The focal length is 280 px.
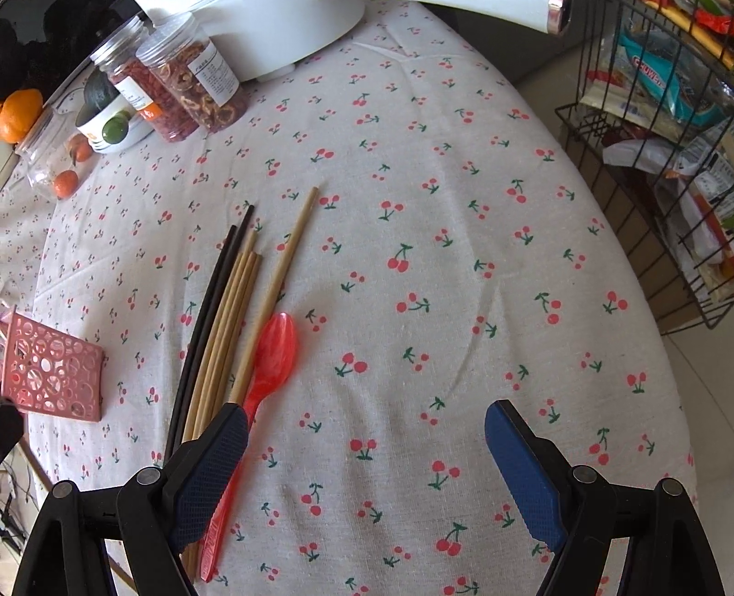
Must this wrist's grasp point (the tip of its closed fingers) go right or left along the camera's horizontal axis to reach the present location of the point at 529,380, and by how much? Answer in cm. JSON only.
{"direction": "right", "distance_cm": 7.8}

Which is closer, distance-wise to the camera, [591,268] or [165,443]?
[591,268]

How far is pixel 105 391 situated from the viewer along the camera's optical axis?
214 millimetres

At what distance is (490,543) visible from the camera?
12.9 cm

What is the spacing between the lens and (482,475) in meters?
0.14

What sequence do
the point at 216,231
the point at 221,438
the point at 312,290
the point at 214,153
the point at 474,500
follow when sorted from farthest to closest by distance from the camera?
the point at 214,153 → the point at 216,231 → the point at 312,290 → the point at 474,500 → the point at 221,438

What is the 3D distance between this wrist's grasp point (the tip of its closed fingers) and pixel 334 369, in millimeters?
54

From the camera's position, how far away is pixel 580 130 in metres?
0.30

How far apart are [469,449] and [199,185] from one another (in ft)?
0.92

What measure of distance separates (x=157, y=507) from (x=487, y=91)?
1.016ft

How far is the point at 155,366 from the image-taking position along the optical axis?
8.19 inches

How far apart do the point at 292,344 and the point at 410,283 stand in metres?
0.07

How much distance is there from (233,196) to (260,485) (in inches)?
8.06

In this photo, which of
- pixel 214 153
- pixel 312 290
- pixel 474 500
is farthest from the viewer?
pixel 214 153

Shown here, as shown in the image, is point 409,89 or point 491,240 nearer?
point 491,240

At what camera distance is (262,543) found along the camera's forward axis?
0.15 meters

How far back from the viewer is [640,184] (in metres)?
0.26

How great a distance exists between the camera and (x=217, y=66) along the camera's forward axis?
0.715ft

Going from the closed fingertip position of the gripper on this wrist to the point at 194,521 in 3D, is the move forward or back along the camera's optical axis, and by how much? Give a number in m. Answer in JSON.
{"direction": "back", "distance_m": 0.062}

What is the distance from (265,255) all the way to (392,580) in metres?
0.21

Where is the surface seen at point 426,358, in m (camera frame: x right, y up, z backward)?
(0.029, -0.026, -0.170)

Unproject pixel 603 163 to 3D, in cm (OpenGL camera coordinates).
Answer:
(25.7, 15.9, -28.2)

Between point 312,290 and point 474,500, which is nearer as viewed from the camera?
point 474,500

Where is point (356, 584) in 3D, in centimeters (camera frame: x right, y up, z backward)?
(-0.7, -14.6, -13.6)

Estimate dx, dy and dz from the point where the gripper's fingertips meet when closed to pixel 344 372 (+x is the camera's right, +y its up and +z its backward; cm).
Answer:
(-1.4, 0.2, -4.8)

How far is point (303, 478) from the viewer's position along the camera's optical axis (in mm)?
164

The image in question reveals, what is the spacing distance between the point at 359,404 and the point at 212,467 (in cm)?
9.5
